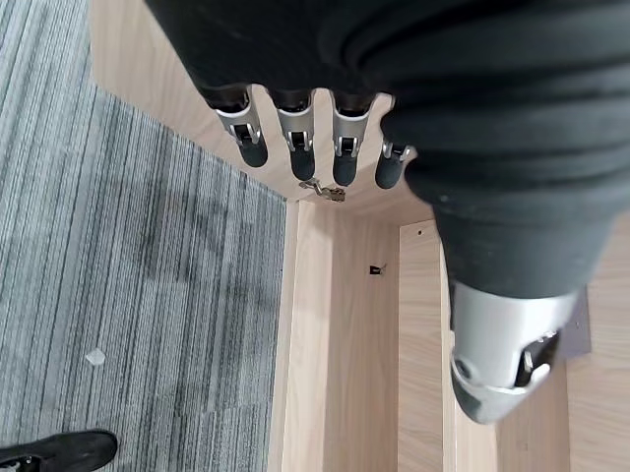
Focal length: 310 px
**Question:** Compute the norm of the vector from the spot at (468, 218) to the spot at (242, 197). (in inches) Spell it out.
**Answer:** twenty-six inches

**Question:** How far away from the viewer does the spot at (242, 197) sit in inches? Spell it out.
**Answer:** twenty-seven inches

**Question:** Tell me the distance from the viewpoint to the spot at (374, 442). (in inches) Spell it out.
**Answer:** twenty-nine inches

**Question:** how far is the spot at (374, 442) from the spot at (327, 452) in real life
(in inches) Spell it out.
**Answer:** five inches

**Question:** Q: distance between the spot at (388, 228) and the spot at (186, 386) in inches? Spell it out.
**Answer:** twenty-four inches

